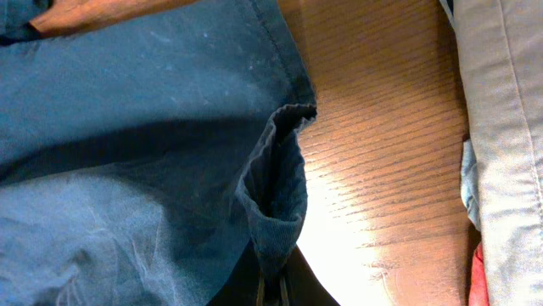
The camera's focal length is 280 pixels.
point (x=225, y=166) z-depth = 191 millimeters
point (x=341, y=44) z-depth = 169 millimeters
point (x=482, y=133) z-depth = 135 millimeters
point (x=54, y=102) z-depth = 210 millimeters
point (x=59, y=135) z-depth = 216 millimeters
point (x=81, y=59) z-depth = 197 millimeters
